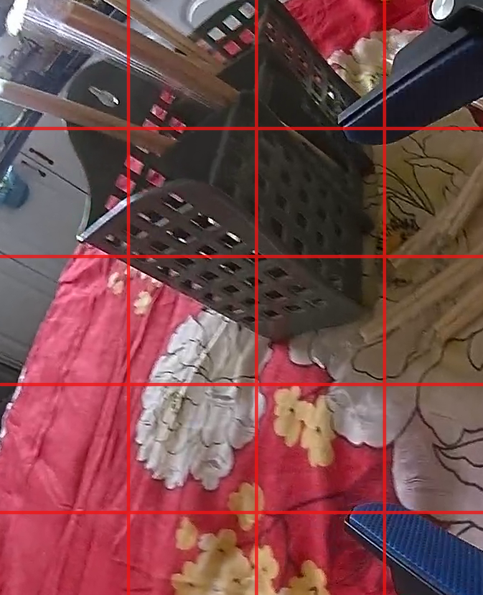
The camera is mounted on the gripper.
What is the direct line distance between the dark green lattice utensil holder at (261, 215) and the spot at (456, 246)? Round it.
9 cm

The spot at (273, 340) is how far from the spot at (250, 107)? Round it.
13 cm

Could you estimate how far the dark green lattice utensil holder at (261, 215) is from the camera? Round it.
17 cm

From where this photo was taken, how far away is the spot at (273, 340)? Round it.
25 cm

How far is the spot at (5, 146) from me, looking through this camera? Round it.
168 cm

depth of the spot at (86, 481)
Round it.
30 cm

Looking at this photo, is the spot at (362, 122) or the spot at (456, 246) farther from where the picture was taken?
The spot at (456, 246)

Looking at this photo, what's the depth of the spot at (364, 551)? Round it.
15 cm

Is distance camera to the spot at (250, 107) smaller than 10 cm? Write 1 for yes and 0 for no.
0

